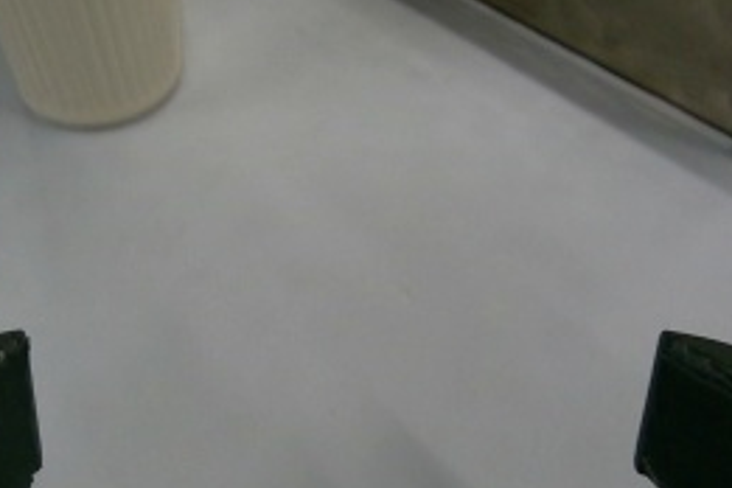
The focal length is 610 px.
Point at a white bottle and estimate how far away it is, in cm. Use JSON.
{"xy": [88, 29], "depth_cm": 17.4}
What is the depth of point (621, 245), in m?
0.169
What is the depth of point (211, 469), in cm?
13.7
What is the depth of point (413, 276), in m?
0.165
